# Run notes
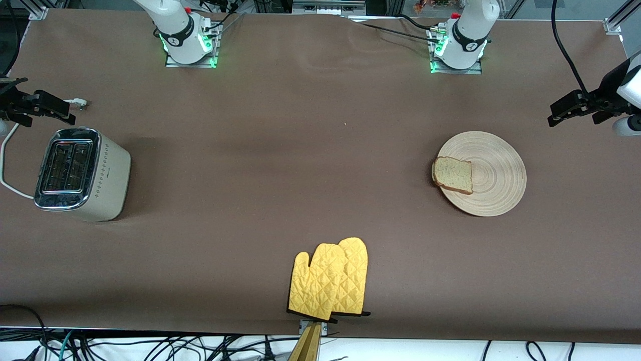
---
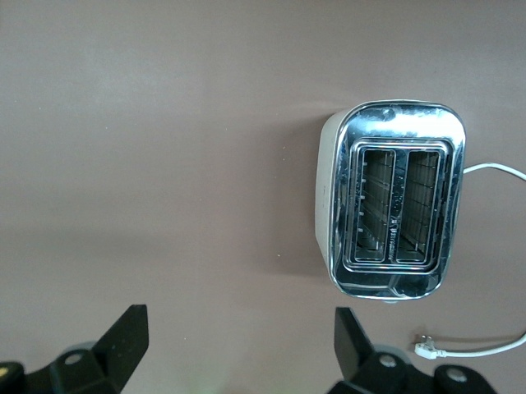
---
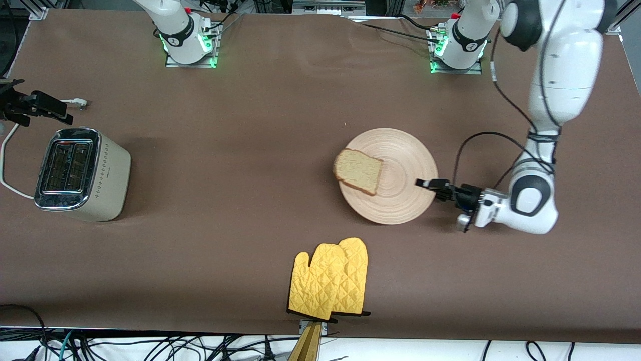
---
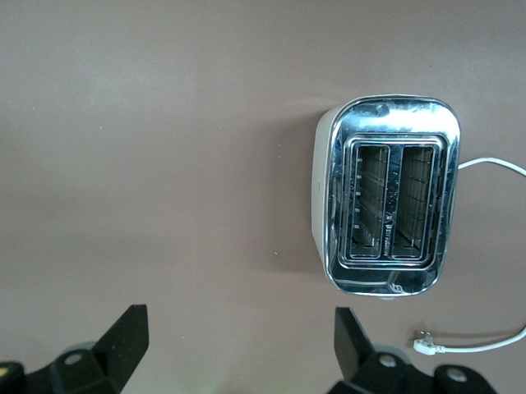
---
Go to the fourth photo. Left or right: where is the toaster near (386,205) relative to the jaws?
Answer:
Right
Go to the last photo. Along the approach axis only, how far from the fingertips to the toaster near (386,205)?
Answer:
About 219 millimeters
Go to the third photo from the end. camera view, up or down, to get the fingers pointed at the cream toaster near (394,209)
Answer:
Up
